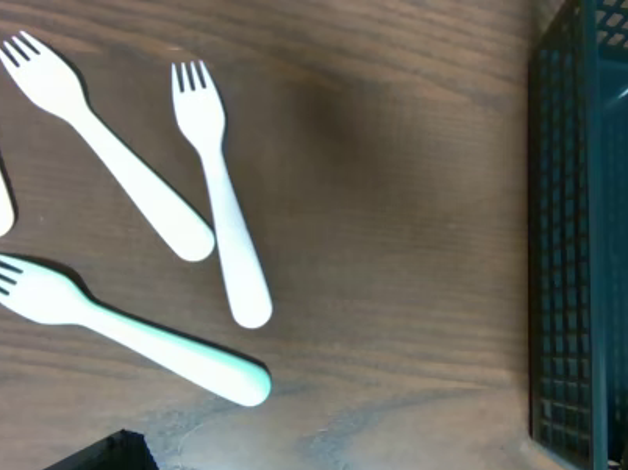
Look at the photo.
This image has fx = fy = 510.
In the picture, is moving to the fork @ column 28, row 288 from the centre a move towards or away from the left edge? towards
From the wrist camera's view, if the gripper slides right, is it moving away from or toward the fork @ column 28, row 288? away from
